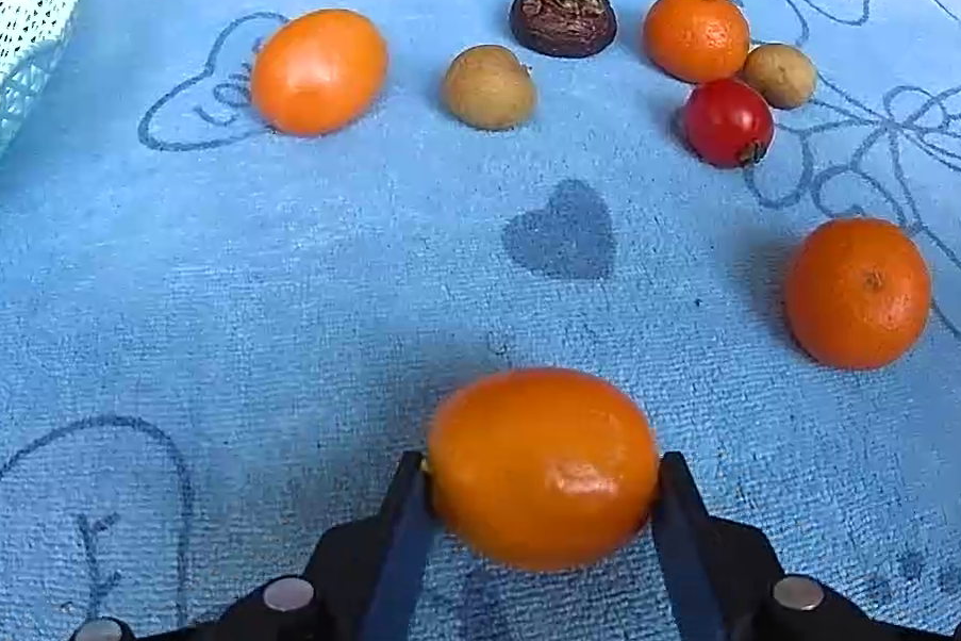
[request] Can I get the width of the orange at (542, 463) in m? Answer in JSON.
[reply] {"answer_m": 0.038}
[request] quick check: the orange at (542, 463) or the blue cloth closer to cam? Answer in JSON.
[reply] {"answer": "orange"}
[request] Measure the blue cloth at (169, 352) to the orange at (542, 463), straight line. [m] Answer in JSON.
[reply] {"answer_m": 0.093}
